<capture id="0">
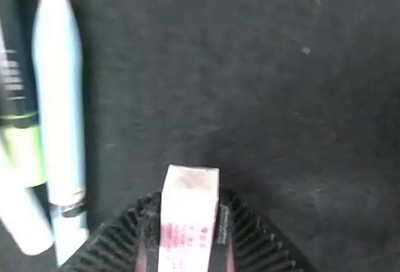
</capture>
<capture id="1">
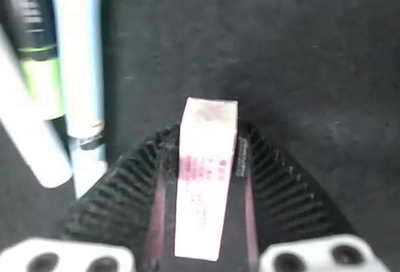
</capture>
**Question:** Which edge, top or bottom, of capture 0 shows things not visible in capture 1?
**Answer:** top

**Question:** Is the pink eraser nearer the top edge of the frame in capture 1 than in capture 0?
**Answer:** yes

